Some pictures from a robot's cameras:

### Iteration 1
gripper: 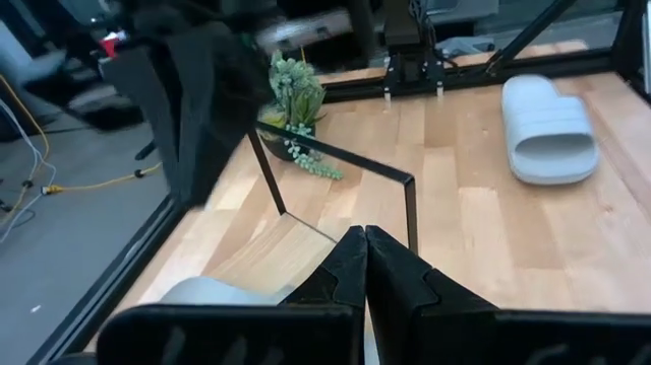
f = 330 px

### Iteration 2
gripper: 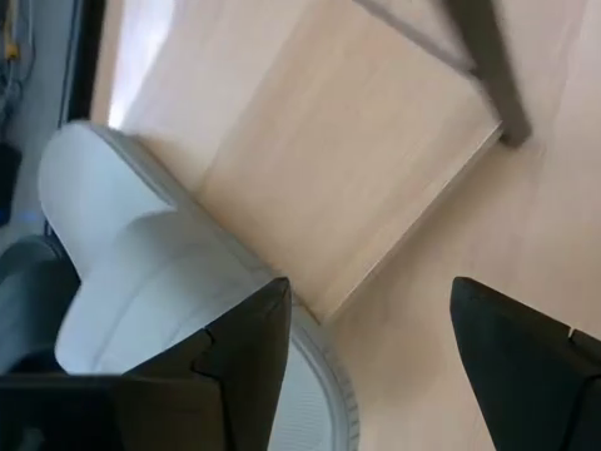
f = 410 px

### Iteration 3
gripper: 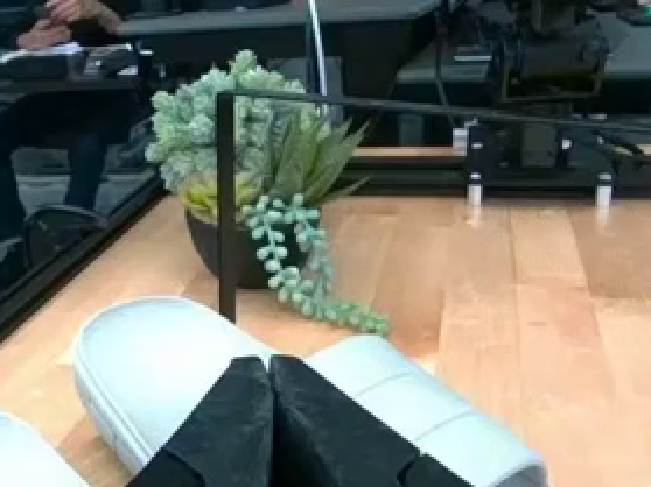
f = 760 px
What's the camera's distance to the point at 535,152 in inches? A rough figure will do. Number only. 30
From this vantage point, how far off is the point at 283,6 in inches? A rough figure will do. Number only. 47
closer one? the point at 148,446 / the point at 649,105 point at 148,446
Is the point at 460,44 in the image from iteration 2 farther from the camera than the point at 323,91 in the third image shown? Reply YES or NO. NO.
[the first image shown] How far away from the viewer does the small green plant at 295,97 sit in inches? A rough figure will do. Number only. 23
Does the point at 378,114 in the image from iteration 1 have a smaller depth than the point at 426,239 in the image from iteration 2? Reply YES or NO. NO.
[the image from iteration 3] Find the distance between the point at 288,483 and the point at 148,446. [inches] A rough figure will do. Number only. 9
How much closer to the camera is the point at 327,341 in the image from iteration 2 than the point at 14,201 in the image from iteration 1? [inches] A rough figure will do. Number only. 117
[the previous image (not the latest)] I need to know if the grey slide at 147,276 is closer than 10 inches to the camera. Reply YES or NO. YES.
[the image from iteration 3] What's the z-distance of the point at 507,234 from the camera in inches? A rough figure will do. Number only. 27
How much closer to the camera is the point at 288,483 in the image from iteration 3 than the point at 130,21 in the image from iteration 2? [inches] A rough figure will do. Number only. 11
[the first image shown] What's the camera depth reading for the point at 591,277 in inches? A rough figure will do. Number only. 13
